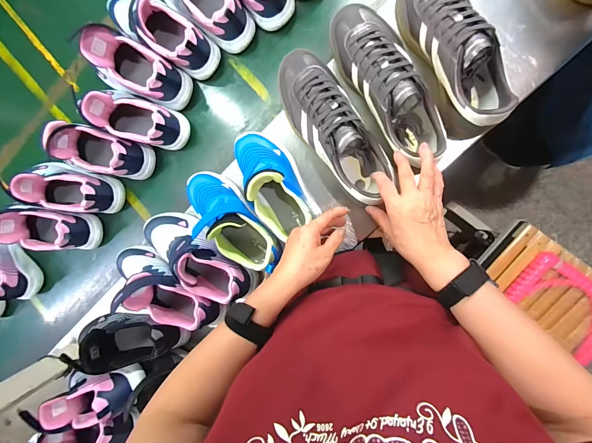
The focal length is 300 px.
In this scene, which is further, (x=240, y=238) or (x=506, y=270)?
(x=506, y=270)

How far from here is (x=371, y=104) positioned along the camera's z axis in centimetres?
45.6

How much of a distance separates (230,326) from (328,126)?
0.299 metres

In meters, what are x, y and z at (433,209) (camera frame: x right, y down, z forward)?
(0.177, -0.016, 0.385)

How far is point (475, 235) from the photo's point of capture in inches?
40.02

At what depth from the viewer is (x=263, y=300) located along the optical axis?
1.182 feet

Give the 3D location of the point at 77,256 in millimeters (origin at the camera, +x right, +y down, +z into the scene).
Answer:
(-495, 78, 679)

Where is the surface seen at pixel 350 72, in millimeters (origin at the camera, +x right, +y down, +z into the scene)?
(84, -231, 464)

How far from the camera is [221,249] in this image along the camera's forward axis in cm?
48.5

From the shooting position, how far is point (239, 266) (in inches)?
20.26

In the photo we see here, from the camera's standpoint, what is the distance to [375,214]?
0.441m

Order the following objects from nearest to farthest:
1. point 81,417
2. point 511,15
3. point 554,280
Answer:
point 511,15 < point 81,417 < point 554,280

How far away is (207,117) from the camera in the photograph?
0.596 m

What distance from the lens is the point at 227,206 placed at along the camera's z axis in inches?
19.78

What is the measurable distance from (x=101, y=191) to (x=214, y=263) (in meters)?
0.298

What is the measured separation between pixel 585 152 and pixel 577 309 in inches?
14.52

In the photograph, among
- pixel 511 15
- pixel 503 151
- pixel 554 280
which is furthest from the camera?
pixel 503 151

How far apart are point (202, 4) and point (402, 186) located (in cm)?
50.3

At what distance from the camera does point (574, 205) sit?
1150 millimetres

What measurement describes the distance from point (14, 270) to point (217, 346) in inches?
23.72

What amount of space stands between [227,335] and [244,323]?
3.2cm

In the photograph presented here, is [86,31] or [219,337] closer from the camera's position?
[219,337]
